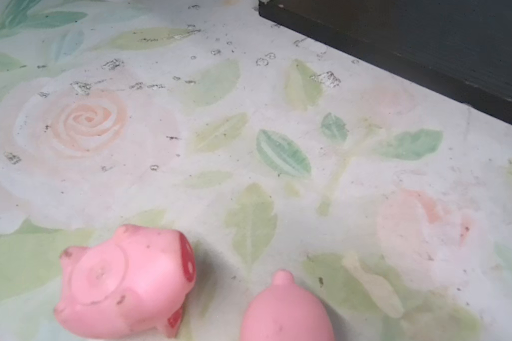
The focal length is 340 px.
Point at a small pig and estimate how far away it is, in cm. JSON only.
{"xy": [128, 280], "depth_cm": 9.9}
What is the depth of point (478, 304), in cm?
12.6
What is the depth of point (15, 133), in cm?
17.3
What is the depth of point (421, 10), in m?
0.222
